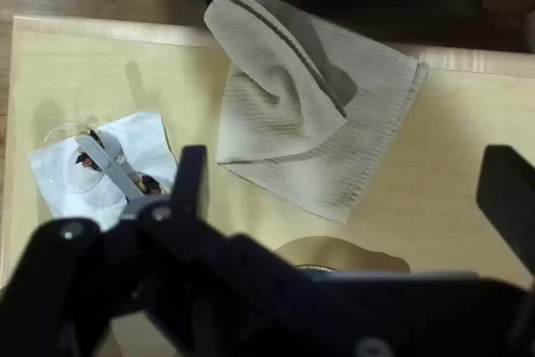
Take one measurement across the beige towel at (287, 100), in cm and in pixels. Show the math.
True size ≈ 21.3 cm
Edge pixels: (250, 180), (326, 21)
Size in the image = √((326 − 250)² + (180 − 21)²) = 176 px
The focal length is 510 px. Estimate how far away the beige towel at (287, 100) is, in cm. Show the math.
Distance = focal length × true size / size in the image = 510 × 21.3 / 176 = 61.7 cm
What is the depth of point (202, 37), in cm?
63.9
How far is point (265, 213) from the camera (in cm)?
63.3
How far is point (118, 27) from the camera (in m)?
0.67
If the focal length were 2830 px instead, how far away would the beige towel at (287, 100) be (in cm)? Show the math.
Distance = focal length × true size / size in the image = 2830 × 21.3 / 176 = 342.5 cm
